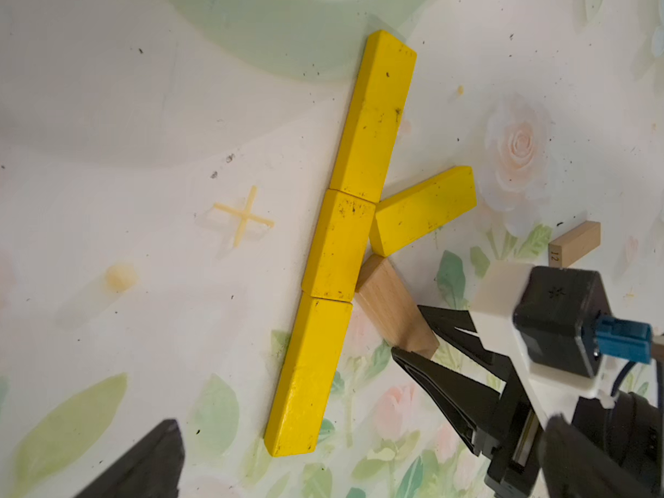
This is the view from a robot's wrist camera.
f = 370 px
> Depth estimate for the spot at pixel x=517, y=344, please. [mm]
Estimated at 151 mm.
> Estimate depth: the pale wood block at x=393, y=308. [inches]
I'd say 10 in.
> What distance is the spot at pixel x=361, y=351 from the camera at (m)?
Around 0.26 m.
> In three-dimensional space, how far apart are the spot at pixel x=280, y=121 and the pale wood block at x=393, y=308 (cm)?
Roughly 13 cm in a straight line.
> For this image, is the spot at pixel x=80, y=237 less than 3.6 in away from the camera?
no
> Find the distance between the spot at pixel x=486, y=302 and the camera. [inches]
Around 6 in.
